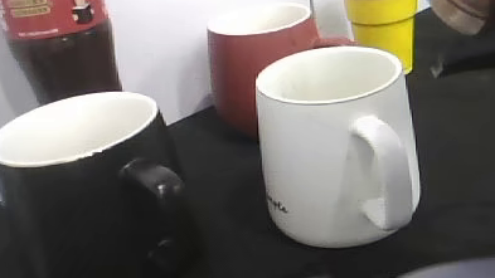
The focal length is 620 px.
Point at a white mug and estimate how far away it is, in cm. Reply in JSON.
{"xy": [334, 142], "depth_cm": 30.8}
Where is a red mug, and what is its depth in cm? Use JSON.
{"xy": [261, 55], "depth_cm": 43.9}
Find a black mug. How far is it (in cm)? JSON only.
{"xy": [83, 193], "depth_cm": 28.4}
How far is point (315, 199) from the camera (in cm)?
32.1
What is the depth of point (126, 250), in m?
0.30
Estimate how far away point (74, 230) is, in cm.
29.0
